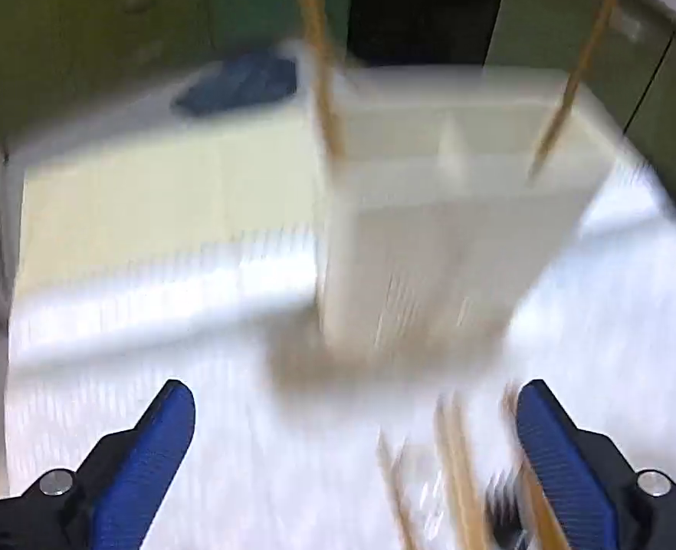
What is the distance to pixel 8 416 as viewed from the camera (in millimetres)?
264

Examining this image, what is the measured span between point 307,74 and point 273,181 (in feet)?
4.855

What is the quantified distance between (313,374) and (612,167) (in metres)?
0.211

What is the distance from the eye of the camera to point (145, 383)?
0.286m

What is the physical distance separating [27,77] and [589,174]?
1684mm

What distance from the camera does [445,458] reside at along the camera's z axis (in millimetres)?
266

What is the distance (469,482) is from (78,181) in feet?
1.323

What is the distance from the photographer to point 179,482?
0.827 feet

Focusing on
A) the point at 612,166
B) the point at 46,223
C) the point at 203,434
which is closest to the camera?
the point at 612,166

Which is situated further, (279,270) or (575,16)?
(575,16)

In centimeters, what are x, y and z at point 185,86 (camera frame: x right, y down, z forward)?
(-58.8, -71.3, 163.4)

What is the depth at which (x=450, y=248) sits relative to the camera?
22.4 centimetres

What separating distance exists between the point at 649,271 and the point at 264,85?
1.571 m

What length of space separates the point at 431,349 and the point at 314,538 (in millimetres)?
143

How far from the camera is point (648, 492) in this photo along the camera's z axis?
0.064 m

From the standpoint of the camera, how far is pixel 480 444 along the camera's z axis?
10.68 inches

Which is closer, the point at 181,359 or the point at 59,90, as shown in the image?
the point at 181,359

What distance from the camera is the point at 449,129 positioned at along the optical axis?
23.0cm

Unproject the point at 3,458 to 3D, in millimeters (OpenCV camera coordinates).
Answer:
(-815, 446, 870)

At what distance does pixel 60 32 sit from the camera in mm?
1191

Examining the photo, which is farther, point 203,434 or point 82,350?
point 82,350

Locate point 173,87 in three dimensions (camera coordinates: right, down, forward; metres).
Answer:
(-0.635, -0.711, 1.633)

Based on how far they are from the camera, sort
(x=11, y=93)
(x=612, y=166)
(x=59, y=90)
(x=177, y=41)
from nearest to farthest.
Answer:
(x=612, y=166)
(x=11, y=93)
(x=59, y=90)
(x=177, y=41)
